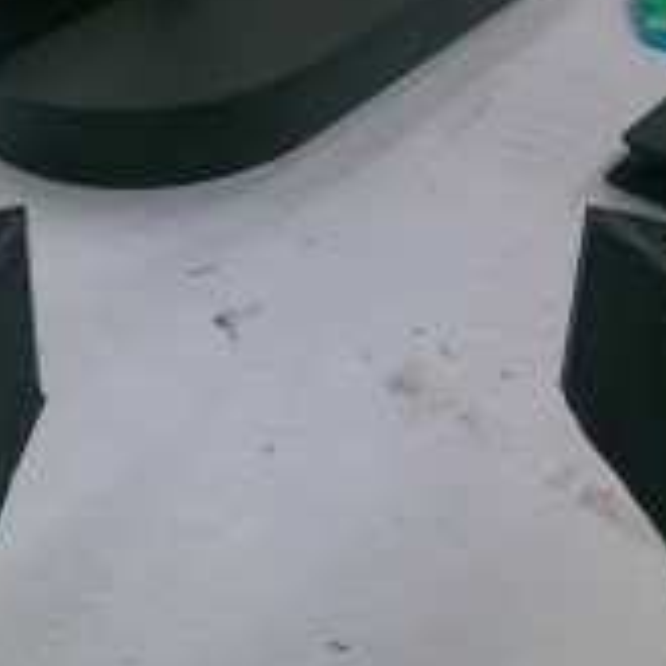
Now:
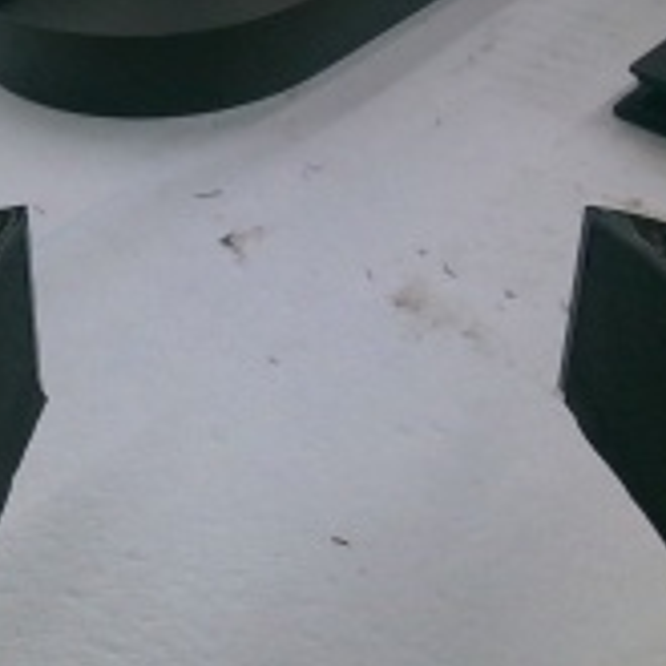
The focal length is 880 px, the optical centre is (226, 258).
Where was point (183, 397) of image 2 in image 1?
[178, 490]
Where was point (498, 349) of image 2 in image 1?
[496, 434]
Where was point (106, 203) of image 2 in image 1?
[99, 280]
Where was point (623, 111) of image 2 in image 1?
[616, 178]
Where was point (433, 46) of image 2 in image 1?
[425, 109]
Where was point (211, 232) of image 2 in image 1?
[205, 311]
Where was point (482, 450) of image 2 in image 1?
[481, 544]
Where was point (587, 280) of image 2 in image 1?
on the gripper
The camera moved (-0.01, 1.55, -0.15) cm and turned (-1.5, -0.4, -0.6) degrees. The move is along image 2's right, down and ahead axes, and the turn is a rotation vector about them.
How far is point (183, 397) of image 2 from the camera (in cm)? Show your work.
Same point in image 1: (178, 490)
Lens distortion: small
Without the rotation = (178, 490) rotated by (1.5, 0.4, 0.6) degrees = (182, 465)
Parallax in y = 465 − 397 = 68 px
Pixels from centre = 465 − 258 = 207 px
Depth = (focal length × move down − pixels from centre × move ahead) ÷ parallax = (880 × 1.55 − 207 × (-0.15)) ÷ 68 = (1364 − (-31.05)) ÷ 68 = 1395.05 ÷ 68 = 20.5 cm
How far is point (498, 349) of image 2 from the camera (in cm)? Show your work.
Same point in image 1: (496, 434)
Lens distortion: small
Without the rotation = (496, 434) rotated by (1.5, 0.4, 0.6) degrees = (500, 413)
Parallax in y = 413 − 349 = 64 px
Pixels from centre = 413 − 258 = 155 px
Depth = (focal length × move down − pixels from centre × move ahead) ÷ parallax = (880 × 1.55 − 155 × (-0.15)) ÷ 64 = (1364 − (-23.25)) ÷ 64 = 1387.25 ÷ 64 = 21.7 cm
